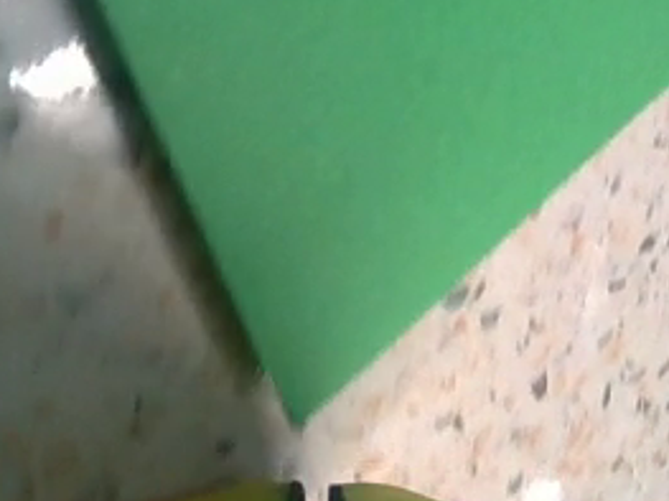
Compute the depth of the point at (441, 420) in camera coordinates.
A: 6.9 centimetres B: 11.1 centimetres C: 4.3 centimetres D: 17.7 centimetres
B: 11.1 centimetres
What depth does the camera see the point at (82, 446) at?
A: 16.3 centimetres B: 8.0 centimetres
B: 8.0 centimetres
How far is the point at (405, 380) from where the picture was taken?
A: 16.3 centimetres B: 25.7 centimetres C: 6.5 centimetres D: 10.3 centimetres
D: 10.3 centimetres
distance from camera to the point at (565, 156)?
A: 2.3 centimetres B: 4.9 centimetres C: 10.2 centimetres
C: 10.2 centimetres
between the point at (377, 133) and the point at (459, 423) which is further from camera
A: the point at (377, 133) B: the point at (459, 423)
B: the point at (459, 423)
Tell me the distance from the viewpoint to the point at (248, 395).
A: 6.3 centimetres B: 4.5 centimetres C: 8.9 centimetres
C: 8.9 centimetres
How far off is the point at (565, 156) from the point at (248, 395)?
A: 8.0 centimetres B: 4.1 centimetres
B: 4.1 centimetres
